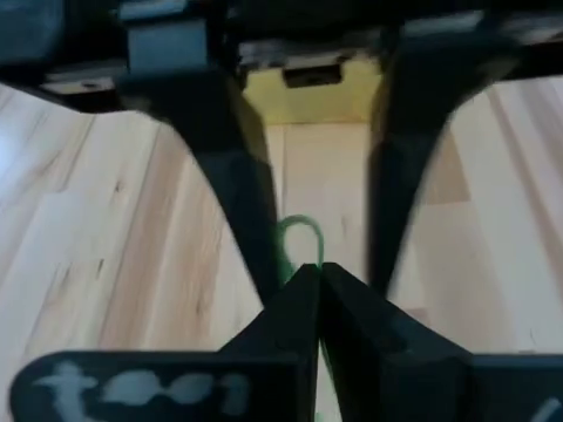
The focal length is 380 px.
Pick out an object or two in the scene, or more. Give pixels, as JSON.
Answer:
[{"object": "green rubber band", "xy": [302, 239]}]

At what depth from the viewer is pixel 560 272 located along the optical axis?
220 millimetres

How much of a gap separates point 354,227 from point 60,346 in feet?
0.708

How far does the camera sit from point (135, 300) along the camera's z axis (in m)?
0.265

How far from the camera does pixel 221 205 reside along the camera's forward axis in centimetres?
11.0

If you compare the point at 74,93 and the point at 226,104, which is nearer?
the point at 226,104

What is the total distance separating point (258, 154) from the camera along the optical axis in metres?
0.116

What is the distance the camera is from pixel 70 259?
0.296m

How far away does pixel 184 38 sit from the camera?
0.096m

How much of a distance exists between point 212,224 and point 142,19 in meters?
0.201

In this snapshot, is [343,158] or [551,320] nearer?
[551,320]

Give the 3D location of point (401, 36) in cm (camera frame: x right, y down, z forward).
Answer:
(3.1, -4.5, 9.8)

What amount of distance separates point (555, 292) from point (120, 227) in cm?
30.3

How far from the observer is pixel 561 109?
28.8cm

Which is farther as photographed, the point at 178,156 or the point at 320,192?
the point at 178,156

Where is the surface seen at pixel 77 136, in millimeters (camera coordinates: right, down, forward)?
(-204, -75, 384)

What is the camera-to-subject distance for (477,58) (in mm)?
83

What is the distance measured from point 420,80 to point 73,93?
0.360 feet
